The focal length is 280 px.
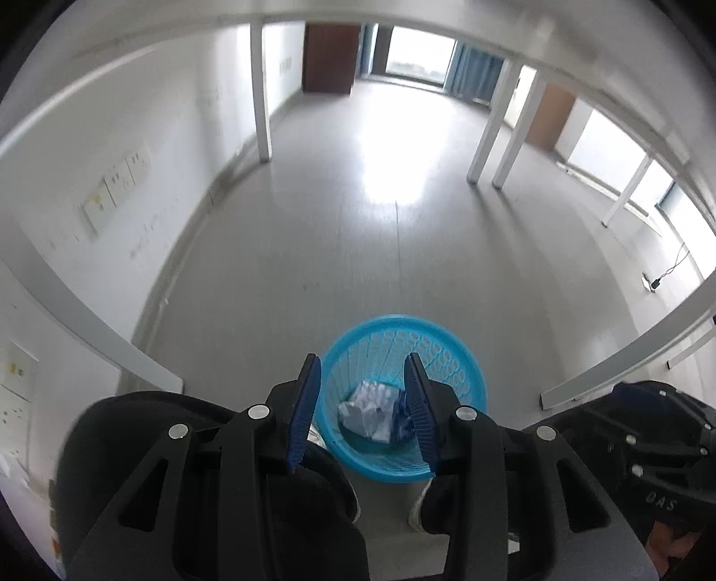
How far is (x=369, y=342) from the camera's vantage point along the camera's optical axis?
0.478m

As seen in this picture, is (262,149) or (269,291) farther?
(262,149)

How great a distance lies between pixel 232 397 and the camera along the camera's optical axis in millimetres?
578

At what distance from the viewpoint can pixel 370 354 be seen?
0.522 m

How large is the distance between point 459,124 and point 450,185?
3.576 ft

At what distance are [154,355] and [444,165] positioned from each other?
4.958 feet

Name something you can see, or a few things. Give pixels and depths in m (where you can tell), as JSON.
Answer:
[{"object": "crumpled white paper", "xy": [372, 409], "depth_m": 0.570}, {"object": "blue plastic mesh waste basket", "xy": [466, 371]}]

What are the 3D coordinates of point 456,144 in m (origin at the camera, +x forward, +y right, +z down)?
(1.519, 0.615, -0.989)

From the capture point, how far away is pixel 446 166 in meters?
1.302

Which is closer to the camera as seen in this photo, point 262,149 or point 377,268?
point 377,268

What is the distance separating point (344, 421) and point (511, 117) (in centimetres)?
305.0

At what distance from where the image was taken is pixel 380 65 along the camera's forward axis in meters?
2.371

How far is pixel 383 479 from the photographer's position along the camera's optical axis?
315 millimetres

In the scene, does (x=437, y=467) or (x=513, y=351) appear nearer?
(x=437, y=467)

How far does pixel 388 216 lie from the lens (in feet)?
3.265

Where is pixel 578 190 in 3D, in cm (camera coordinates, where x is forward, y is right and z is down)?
(157.8, 173.7, -84.7)

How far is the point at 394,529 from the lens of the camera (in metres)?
0.445

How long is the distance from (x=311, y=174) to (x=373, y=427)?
1016 mm
